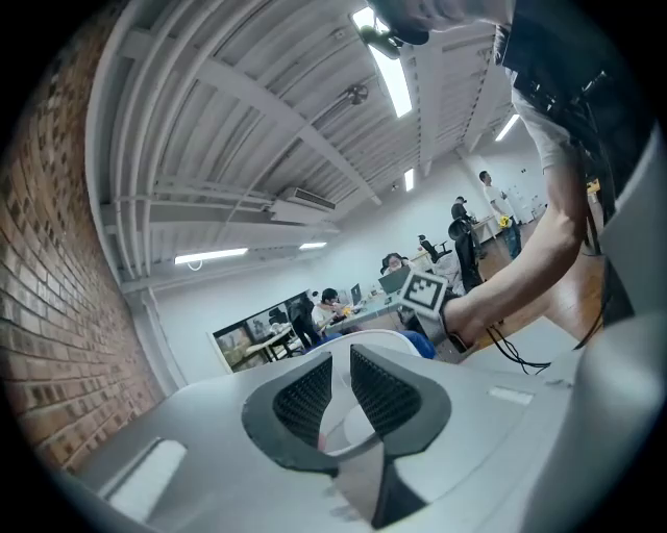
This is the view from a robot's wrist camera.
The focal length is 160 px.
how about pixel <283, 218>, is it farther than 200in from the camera nope
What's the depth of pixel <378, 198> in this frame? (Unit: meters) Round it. around 4.34m
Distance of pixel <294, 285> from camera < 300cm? nope
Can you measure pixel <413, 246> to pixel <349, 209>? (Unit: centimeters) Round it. around 211cm
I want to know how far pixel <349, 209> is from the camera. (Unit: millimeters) around 4452mm
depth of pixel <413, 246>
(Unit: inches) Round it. around 165in
